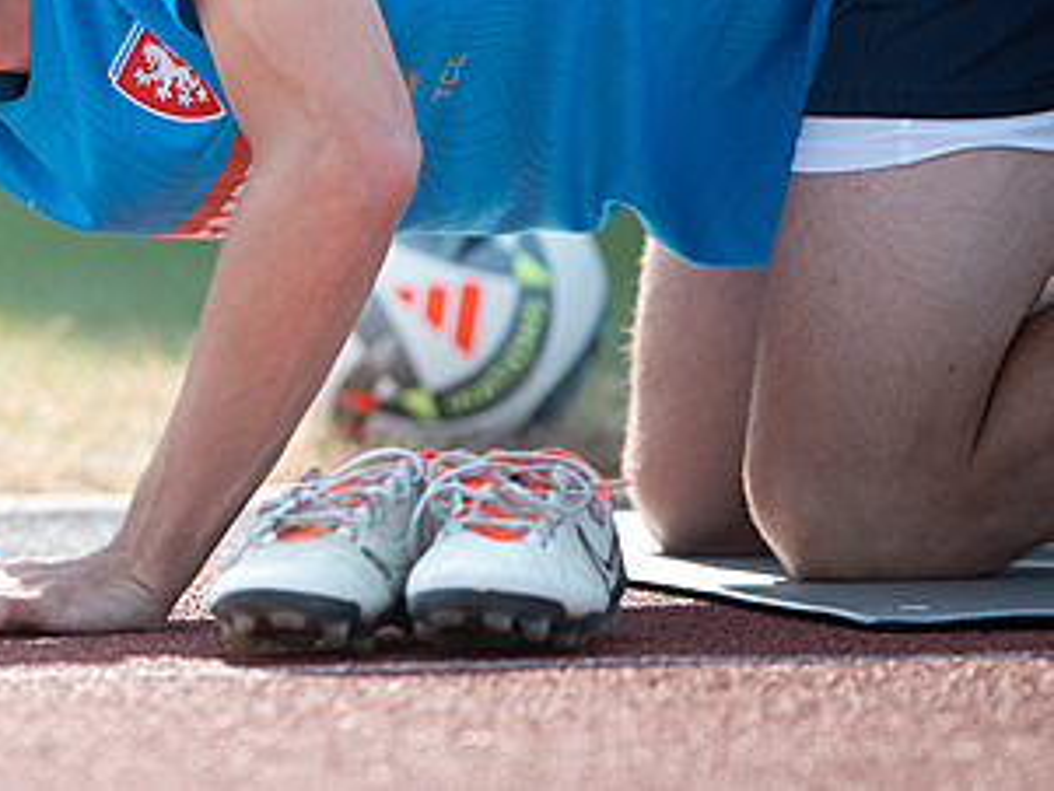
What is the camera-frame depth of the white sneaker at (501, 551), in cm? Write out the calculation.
Edge pixels: (406, 576), (625, 574)
Real size parallel to the image plane ≈ 23.5 cm
Apparent size = √((625 - 406)² + (576 - 574)²) = 219 px
Focal length ≈ 5530 px
Depth = focal length · real size / apparent size = 5530 · 23.5 / 219 = 593.4 cm
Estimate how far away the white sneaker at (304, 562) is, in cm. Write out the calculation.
Edge pixels: (227, 642), (430, 460)
Real size parallel to the image plane ≈ 29.3 cm
Apparent size = √((430 - 227)² + (642 - 460)²) = 273 px
Depth = focal length · real size / apparent size = 5530 · 29.3 / 273 = 593.5 cm
